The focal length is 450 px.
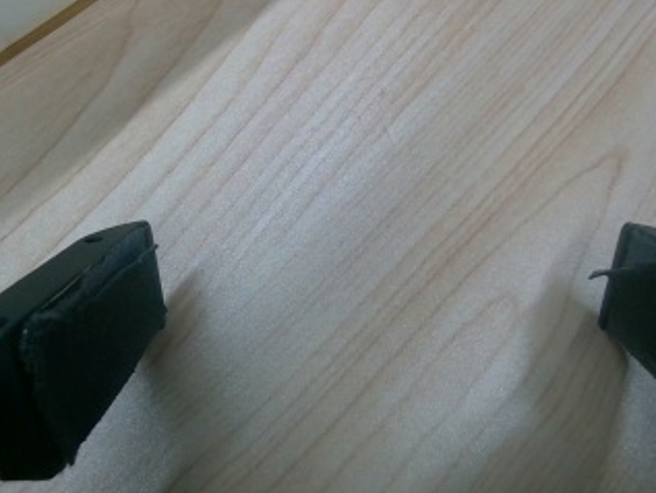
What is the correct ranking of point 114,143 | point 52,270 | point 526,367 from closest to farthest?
point 52,270
point 526,367
point 114,143

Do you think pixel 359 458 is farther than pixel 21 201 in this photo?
No

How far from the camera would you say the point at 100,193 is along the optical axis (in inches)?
4.31

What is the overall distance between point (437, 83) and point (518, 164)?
3.1 cm

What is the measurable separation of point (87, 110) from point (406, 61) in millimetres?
85

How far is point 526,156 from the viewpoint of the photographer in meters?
0.109

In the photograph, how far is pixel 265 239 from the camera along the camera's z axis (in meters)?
0.103

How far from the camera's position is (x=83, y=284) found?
2.56 inches

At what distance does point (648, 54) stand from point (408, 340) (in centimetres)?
10.7

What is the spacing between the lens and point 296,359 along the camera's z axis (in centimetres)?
9.3

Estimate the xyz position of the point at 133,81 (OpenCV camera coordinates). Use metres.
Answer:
(-0.052, -0.044, 0.122)

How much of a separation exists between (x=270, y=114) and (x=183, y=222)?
0.117ft

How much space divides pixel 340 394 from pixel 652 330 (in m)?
0.057

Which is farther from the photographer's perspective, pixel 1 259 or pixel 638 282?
pixel 1 259

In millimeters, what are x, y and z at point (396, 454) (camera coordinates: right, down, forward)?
(13, 40, 85)

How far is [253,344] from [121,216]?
0.146ft

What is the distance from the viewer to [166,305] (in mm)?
98

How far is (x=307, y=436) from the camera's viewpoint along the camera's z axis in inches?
3.43

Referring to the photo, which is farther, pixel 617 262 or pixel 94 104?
pixel 94 104

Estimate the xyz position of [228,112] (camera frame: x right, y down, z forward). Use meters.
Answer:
(-0.026, -0.035, 0.117)

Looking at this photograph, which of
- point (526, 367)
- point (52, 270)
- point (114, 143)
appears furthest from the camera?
point (114, 143)

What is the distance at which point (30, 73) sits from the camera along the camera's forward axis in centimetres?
12.4

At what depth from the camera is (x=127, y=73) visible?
0.123 m
